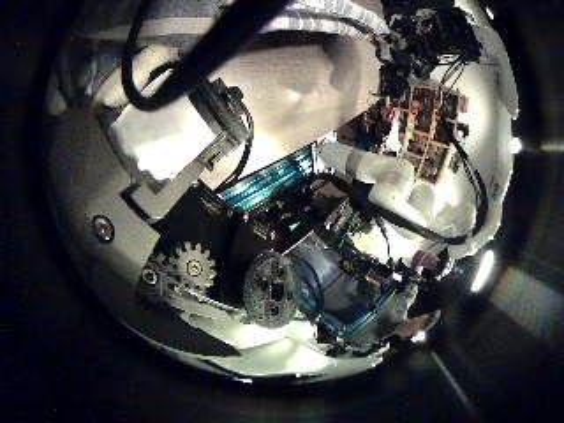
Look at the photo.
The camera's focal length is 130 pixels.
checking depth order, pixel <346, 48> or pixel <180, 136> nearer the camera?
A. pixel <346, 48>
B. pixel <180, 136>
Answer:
B.
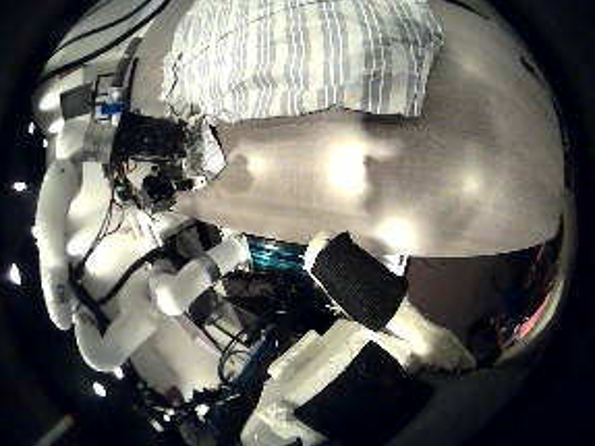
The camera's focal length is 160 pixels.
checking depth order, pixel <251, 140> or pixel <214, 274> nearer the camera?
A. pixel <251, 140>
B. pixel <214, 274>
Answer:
A.
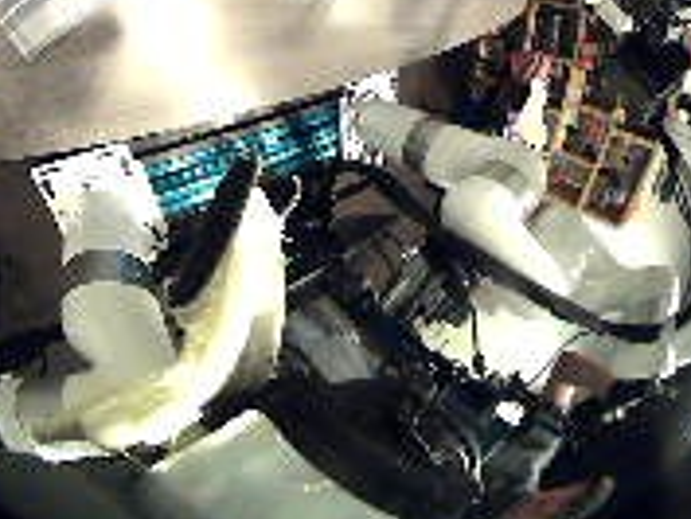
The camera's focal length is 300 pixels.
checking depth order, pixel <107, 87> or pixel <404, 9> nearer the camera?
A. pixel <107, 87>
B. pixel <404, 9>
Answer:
A.
